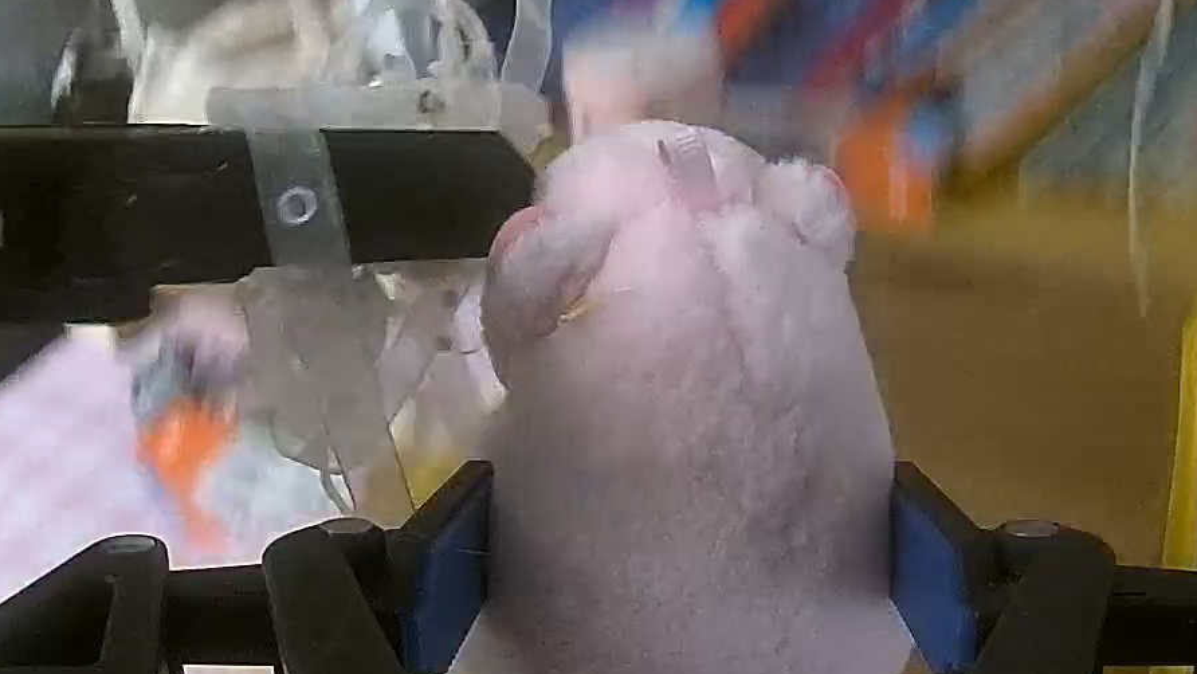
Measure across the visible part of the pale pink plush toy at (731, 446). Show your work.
True size ≈ 4.8 cm
Opposite edges: (496, 432), (891, 457)
Size in the image = √((891 − 496)² + (457 − 432)²) = 396 px
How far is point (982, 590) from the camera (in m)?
0.091
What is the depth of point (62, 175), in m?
0.089
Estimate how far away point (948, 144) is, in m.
0.575
